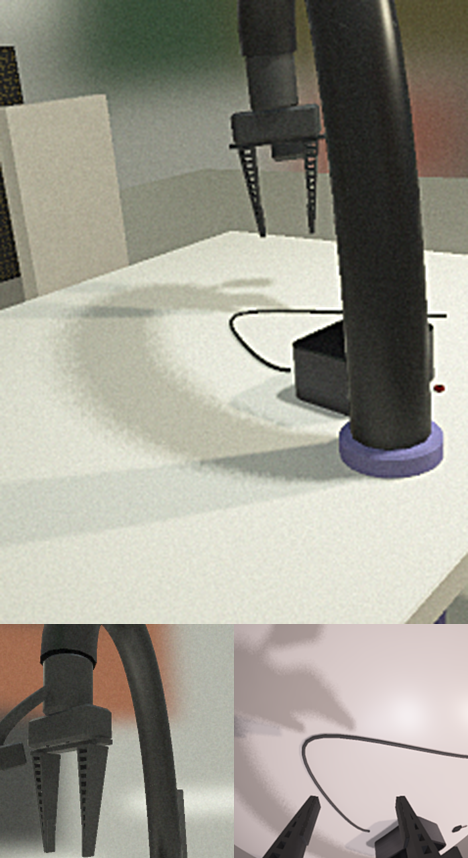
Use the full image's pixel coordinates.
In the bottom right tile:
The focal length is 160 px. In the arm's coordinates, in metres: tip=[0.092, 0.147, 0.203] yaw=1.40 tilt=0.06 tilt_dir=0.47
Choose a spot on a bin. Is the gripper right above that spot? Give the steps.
Bin: at (395, 846)
Spot straight below the gripper: (359, 743)
Gap right in the picture ≈ 0.057 m
Gap up in the picture ≈ -0.198 m
Picture right, in the arm's axes = (cos(yaw), sin(yaw)) = (cos(1.40), sin(1.40)) = (0.170, 0.985)
Picture up, in the arm's axes = (-sin(yaw), cos(yaw)) = (-0.985, 0.170)
Move = gap right · picture right + gap up · picture up = 0.057 · (0.170, 0.985) + (-0.198) · (-0.985, 0.170) = (0.205, 0.022) m
New position = tip + move = (0.092, 0.147) + (0.205, 0.022) = (0.297, 0.169) m
Length of the move = √(0.205² + 0.022²) = 0.206 m
Lined up (within 0.02 m)? 0.206 ≥ 0.02, so no
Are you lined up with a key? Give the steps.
Key: at (458, 828)
Spot straight below the gripper: (359, 743)
Gap right in the picture ≈ 0.231 m
Gap up in the picture ≈ -0.245 m
Picture right, in the arm's axes = (cos(yaw), sin(yaw)) = (cos(1.40), sin(1.40)) = (0.170, 0.985)
Picture up, in the arm's axes = (-sin(yaw), cos(yaw)) = (-0.985, 0.170)
Move = gap right · picture right + gap up · picture up = 0.231 · (0.170, 0.985) + (-0.245) · (-0.985, 0.170) = (0.281, 0.186) m
New position = tip + move = (0.092, 0.147) + (0.281, 0.186) = (0.373, 0.333) m
Length of the move = √(0.281² + 0.186²) = 0.337 m
Lined up (within 0.02 m)? 0.337 ≥ 0.02, so no
